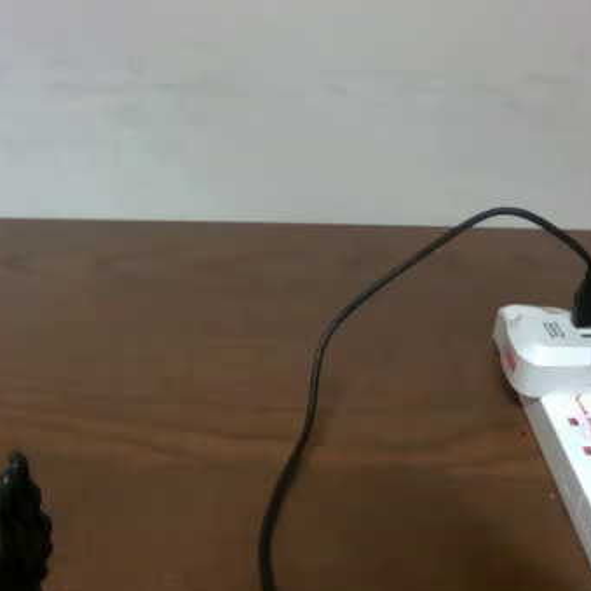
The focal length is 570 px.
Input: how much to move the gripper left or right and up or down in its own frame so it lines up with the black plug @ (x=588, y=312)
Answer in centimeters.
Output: It's 16.2 cm right and 6.9 cm down in the gripper's frame.
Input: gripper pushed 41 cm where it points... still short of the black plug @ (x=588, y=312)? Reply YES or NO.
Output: NO
